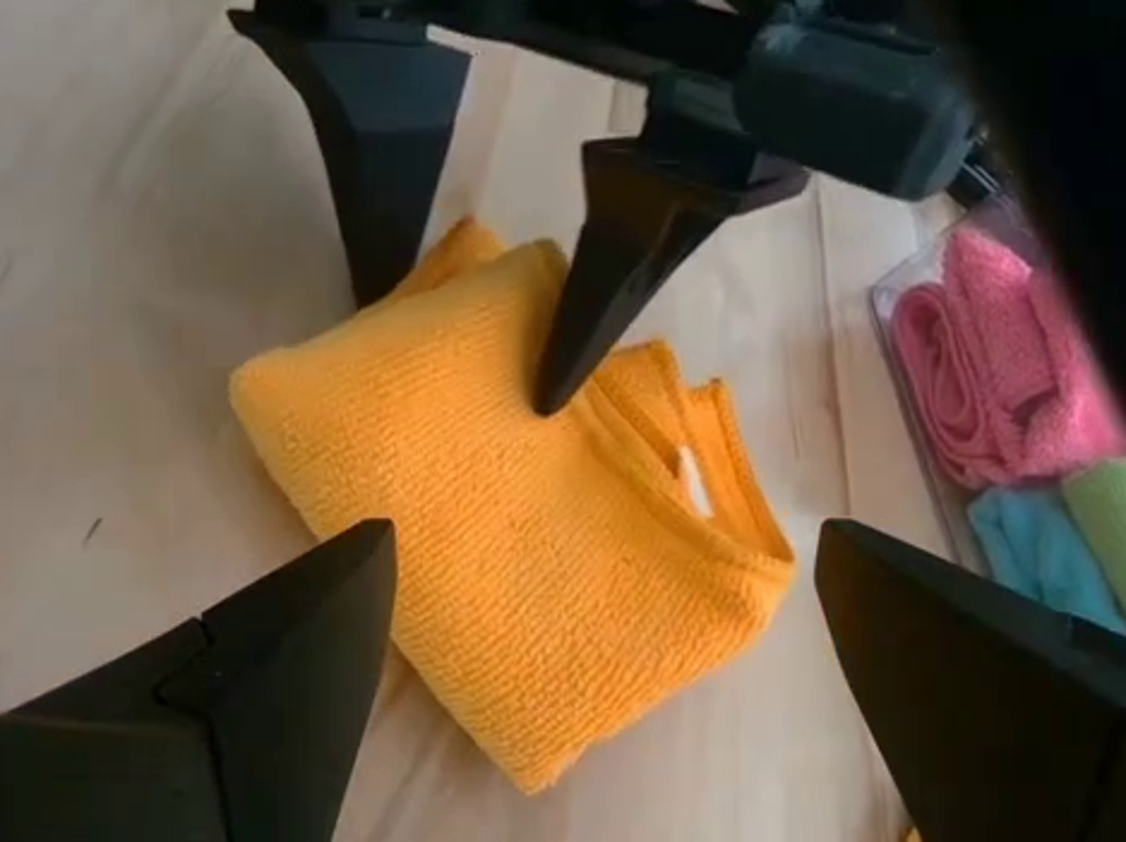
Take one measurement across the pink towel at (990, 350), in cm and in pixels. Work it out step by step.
Real span ≈ 11.1 cm
Edge pixels: (946, 248), (1044, 475)
Span in the image = √((1044 − 946)² + (475 − 248)²) = 247 px
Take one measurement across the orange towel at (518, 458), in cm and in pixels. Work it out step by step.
Real span ≈ 12.1 cm
Edge pixels: (396, 294), (685, 684)
Span in the image = √((685 − 396)² + (684 − 294)²) = 485 px
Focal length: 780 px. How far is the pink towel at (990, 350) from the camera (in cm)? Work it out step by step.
Distance from the camera = focal length × real span / span in the image = 780 × 11.1 / 247 = 35.1 cm
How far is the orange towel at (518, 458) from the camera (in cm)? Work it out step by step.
Distance from the camera = focal length × real span / span in the image = 780 × 12.1 / 485 = 19.5 cm
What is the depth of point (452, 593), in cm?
17.7
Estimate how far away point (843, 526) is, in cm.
10.3
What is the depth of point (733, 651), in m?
0.20
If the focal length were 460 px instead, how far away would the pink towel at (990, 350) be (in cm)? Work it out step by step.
Distance from the camera = focal length × real span / span in the image = 460 × 11.1 / 247 = 20.7 cm
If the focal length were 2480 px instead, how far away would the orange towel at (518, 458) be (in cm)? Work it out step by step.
Distance from the camera = focal length × real span / span in the image = 2480 × 12.1 / 485 = 61.9 cm
